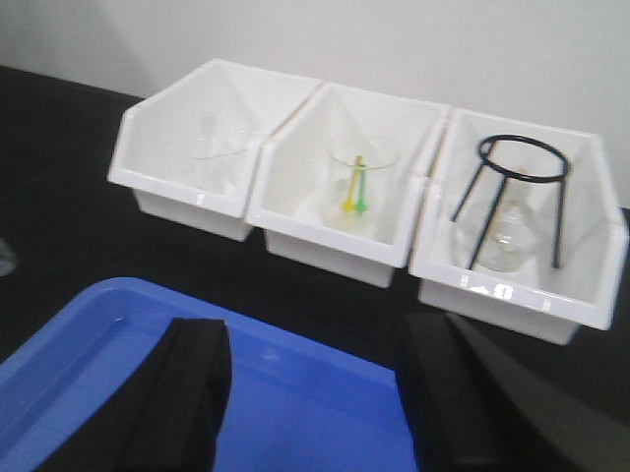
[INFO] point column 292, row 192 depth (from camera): 54.0 cm
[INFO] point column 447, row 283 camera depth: 41.5 cm
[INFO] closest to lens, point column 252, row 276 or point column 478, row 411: point column 478, row 411
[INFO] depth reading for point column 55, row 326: 38.8 cm
